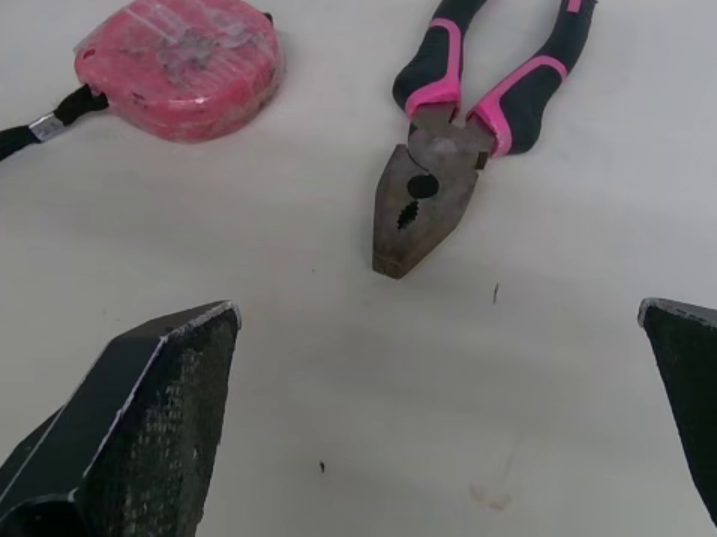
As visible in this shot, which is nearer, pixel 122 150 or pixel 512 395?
pixel 512 395

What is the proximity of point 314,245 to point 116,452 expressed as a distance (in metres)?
0.116

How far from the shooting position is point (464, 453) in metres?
0.139

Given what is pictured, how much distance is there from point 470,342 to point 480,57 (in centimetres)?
12.0

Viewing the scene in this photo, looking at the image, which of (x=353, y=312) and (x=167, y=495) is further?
(x=353, y=312)

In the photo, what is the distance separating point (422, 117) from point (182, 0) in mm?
98

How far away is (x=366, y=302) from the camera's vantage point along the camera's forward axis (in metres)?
0.163

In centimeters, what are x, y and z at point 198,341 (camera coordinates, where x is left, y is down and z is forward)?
(2.3, 1.0, 8.4)

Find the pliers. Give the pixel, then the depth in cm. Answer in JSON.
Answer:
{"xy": [462, 114], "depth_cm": 20.5}

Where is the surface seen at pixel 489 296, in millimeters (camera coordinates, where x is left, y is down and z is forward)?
(-37, 8, 163)

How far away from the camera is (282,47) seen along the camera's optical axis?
22.5cm

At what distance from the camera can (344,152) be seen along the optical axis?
0.193m

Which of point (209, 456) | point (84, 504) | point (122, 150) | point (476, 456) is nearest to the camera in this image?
point (84, 504)

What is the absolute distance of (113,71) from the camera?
0.196 meters

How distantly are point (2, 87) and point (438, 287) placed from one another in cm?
16.4

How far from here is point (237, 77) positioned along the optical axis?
0.650ft

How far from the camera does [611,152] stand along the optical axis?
196 millimetres

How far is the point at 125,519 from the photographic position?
62 millimetres
